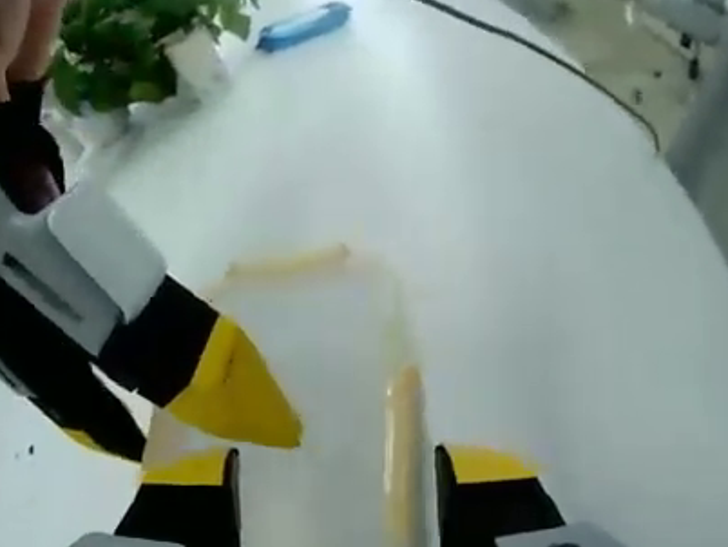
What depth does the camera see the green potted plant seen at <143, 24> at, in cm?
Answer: 37.8cm or so.
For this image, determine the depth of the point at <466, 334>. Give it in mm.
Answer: I'd estimate 217mm.
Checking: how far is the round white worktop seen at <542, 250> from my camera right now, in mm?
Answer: The depth is 233mm.
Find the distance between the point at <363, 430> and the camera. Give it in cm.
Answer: It's 19.9cm away.
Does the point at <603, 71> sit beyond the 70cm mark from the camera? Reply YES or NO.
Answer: YES
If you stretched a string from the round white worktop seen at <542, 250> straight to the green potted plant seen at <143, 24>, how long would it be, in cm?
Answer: Around 54.4cm, point to point.
